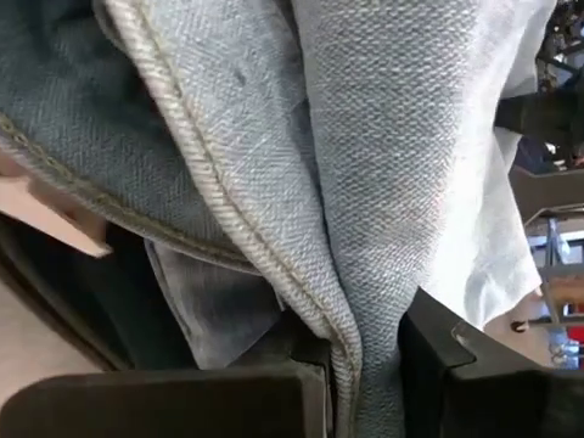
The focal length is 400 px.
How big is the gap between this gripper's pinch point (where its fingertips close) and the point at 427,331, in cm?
4.0

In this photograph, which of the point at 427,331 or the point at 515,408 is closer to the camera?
the point at 515,408

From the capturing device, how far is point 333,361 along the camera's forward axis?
60 millimetres

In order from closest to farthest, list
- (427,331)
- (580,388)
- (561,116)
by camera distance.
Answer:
(580,388) → (427,331) → (561,116)

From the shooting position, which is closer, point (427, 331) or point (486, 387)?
point (486, 387)

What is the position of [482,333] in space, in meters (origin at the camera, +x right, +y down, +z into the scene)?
(0.033, 0.020, 0.066)

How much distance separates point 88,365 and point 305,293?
21.4cm

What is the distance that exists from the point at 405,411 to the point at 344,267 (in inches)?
1.21

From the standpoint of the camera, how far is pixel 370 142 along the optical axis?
0.072 meters

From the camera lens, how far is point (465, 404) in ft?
0.156

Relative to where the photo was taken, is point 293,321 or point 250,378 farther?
point 293,321

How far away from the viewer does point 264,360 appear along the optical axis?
6.2 cm

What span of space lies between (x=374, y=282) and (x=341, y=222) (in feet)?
0.045

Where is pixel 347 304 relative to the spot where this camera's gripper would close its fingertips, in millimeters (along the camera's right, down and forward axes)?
(-8, -3, -32)

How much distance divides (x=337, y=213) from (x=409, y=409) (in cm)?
4.0

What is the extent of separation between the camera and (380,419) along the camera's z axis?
77mm

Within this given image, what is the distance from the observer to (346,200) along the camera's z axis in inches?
3.01

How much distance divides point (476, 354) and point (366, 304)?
0.022 m

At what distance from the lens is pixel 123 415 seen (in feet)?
0.124

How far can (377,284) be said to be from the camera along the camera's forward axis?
3.00 inches

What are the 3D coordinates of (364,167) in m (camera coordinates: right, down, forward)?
(0.014, -0.010, 0.074)

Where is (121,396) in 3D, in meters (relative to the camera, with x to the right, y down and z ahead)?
(-0.016, 0.016, 0.037)

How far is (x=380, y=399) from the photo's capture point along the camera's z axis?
0.250 ft

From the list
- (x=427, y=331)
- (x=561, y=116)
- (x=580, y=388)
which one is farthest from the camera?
(x=561, y=116)

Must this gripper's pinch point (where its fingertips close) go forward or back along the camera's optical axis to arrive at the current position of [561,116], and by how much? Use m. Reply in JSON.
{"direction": "forward", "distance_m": 0.117}
